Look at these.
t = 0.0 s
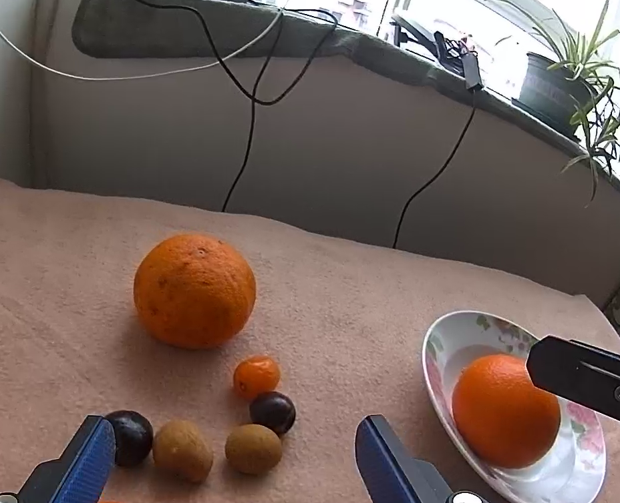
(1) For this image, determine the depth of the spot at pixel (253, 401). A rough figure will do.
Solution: ~8 inches.
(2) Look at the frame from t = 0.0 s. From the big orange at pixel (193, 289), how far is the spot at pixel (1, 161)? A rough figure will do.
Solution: ~13 inches.
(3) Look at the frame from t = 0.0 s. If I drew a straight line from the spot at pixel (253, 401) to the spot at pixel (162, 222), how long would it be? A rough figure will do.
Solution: ~7 inches.
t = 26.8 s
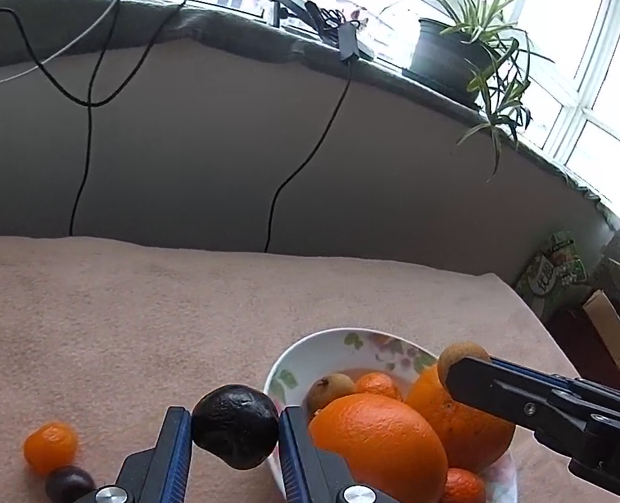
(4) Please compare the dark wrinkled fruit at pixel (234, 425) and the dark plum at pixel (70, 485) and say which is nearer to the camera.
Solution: The dark wrinkled fruit.
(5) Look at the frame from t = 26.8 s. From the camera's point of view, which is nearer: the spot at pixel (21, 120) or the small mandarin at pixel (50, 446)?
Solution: The small mandarin at pixel (50, 446).
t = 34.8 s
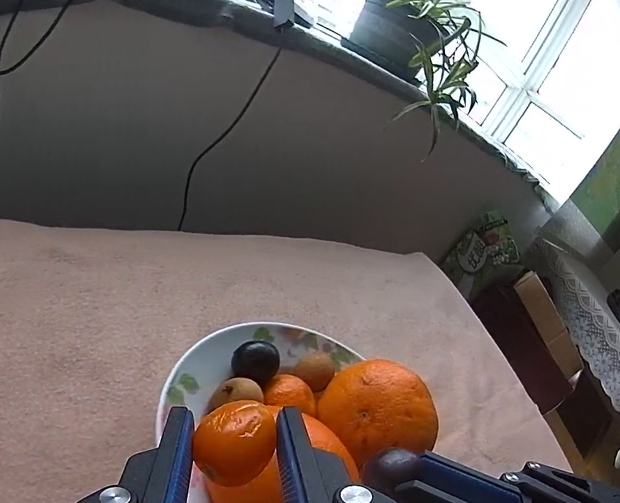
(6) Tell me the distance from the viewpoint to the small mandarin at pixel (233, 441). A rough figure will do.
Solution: ~4 inches.
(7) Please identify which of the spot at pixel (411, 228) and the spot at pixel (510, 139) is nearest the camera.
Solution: The spot at pixel (411, 228).
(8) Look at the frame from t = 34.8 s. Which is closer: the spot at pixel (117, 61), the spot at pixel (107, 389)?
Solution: The spot at pixel (107, 389).
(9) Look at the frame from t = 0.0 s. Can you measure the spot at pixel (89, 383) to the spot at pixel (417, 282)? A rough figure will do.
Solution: ~12 inches.
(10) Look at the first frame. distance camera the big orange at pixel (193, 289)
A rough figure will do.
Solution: ~8 inches.
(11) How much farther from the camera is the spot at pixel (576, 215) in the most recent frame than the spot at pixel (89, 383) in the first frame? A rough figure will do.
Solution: 36 inches.
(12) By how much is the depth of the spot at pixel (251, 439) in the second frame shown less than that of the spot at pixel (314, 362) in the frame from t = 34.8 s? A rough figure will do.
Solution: 5 inches.
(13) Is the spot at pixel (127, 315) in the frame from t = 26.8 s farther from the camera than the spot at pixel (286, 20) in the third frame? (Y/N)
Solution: N.
